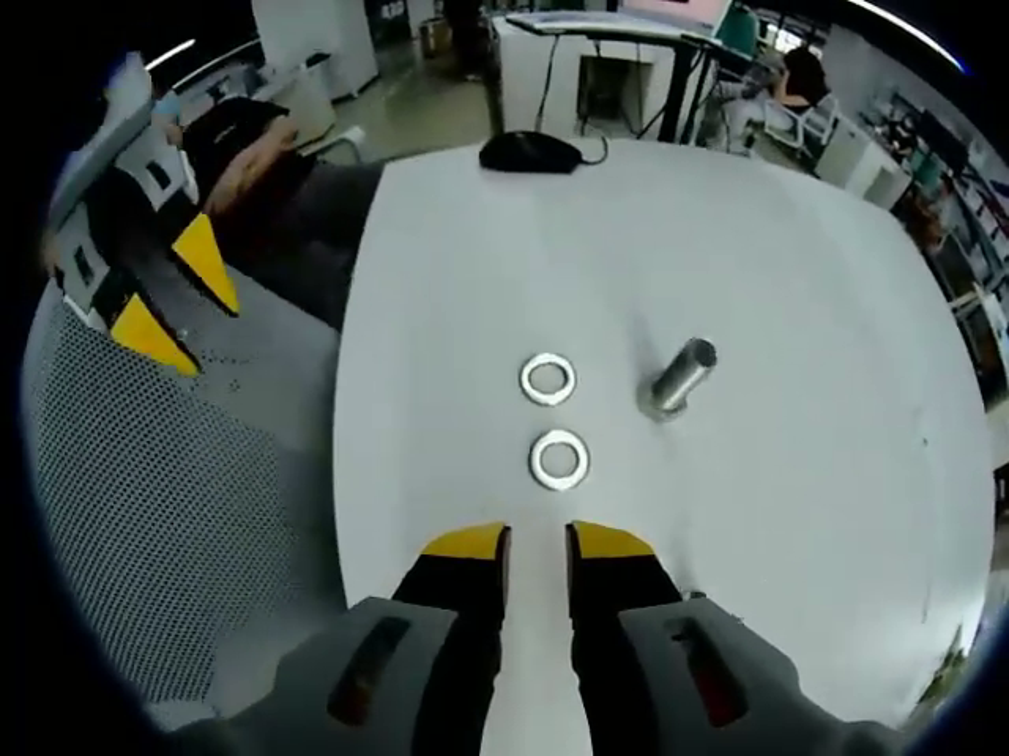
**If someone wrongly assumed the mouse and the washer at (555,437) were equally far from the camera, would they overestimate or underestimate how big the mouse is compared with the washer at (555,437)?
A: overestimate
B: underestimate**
B: underestimate

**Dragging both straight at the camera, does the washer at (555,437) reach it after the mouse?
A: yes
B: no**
B: no

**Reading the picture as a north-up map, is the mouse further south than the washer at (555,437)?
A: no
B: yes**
A: no

